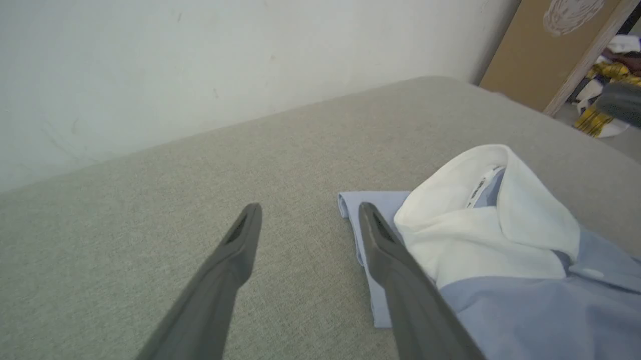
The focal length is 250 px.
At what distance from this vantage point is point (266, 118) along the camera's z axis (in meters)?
0.406

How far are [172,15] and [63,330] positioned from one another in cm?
39.7

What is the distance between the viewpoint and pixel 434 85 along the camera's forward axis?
54.6 cm

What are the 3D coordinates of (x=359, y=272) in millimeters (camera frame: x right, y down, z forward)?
(34, 79, 197)

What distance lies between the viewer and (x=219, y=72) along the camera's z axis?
1.460 ft

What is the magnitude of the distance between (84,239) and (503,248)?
0.341m

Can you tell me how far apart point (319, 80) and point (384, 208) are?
1.468ft

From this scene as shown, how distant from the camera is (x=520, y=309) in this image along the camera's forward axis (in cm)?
15.0

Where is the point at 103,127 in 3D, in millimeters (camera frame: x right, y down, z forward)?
(-349, -77, 393)

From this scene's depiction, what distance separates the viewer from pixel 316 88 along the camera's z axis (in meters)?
0.595

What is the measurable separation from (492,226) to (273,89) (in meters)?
0.471

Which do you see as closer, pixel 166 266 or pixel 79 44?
pixel 166 266

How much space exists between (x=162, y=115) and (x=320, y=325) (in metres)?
0.438

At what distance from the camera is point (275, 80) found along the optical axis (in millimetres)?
522

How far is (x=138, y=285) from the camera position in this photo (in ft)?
0.587

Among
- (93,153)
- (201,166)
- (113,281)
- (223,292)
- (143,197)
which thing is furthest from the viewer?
(93,153)

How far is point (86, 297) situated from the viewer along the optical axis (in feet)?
0.558

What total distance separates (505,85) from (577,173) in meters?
0.817

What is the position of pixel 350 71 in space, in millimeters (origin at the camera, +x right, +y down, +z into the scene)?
(85, -263, 626)

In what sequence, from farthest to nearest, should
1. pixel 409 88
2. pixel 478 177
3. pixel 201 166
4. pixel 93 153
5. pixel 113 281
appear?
pixel 409 88, pixel 93 153, pixel 201 166, pixel 478 177, pixel 113 281

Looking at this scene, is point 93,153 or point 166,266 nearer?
point 166,266

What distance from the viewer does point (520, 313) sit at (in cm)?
14.9

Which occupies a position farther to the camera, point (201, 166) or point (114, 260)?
point (201, 166)
